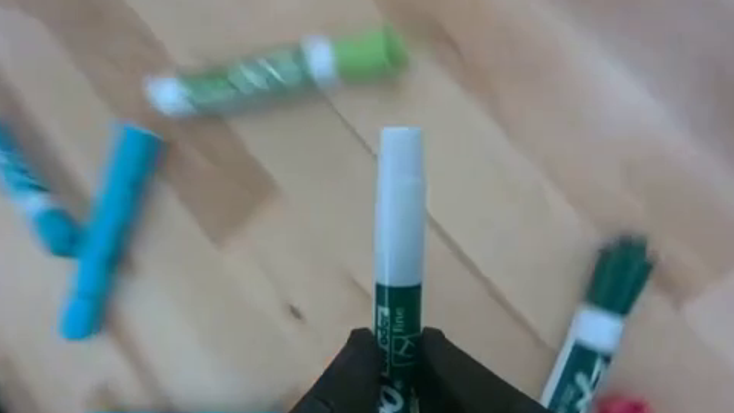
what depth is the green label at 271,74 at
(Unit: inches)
approx. 8.4 inches
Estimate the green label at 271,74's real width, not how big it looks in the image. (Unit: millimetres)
approx. 17 millimetres
